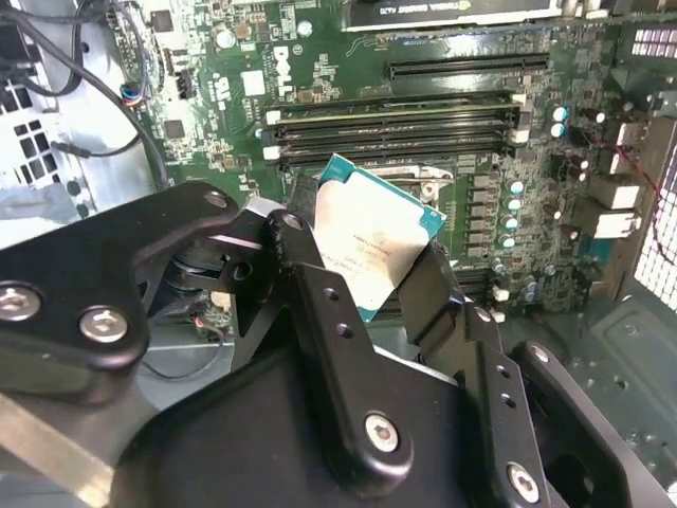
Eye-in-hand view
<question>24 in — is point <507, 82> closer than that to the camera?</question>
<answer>Yes</answer>
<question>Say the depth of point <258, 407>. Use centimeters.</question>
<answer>Maybe 6.5 cm.</answer>
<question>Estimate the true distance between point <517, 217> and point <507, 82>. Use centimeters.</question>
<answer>9.2 cm</answer>
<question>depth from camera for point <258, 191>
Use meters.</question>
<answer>0.279 m or so.</answer>
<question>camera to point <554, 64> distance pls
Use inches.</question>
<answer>Looks like 9.6 in.</answer>
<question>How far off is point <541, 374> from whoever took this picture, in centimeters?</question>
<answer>I'd say 10.6 cm.</answer>
